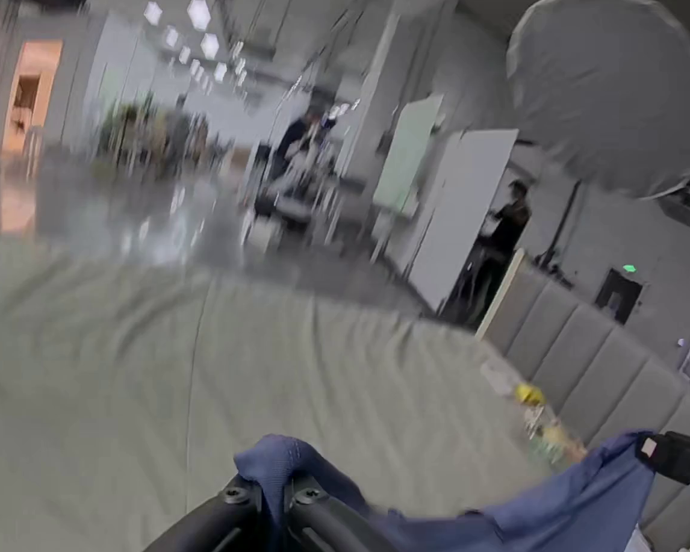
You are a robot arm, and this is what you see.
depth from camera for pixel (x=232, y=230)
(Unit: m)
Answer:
about 3.40 m
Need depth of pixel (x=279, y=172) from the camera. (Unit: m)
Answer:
about 4.29 m
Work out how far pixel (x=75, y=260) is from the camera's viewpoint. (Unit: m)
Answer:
about 0.71 m
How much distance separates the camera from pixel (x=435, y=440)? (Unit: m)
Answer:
about 0.63 m
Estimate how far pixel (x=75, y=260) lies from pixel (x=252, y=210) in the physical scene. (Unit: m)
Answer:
about 3.43 m
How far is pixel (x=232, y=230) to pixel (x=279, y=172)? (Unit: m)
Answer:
about 1.29 m
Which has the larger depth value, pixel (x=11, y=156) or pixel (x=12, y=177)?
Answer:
pixel (x=11, y=156)
